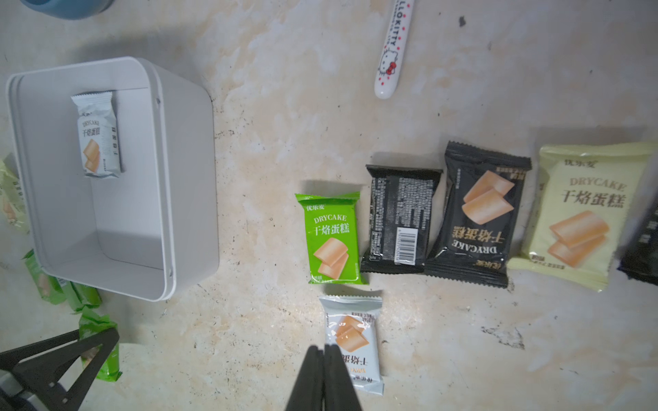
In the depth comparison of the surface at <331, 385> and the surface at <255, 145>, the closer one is the surface at <331, 385>.
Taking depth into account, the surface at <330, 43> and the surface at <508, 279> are 8 inches apart.
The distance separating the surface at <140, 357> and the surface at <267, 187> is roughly 12 inches.
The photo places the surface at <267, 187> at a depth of 8 inches.
